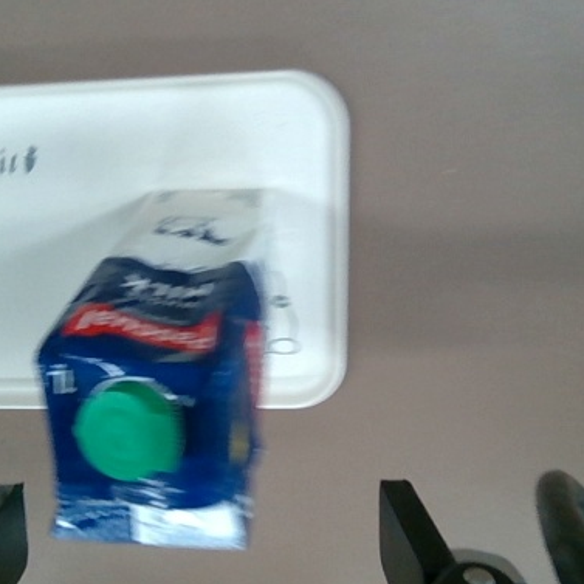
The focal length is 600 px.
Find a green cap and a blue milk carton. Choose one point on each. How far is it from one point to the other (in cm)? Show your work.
Green cap: at (126, 429), depth: about 19.8 cm
Blue milk carton: at (151, 363), depth: about 20.1 cm
Offset in the image plane: about 2.3 cm
Depth offset = 20.1 - 19.8 = 0.3 cm
Total distance = sqrt(offset in the image plane^2 + depth offset^2) = sqrt(2.3^2 + 0.3^2) = 2.3 cm
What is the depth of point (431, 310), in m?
0.390
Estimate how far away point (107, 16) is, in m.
0.342
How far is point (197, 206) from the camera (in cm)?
35.6
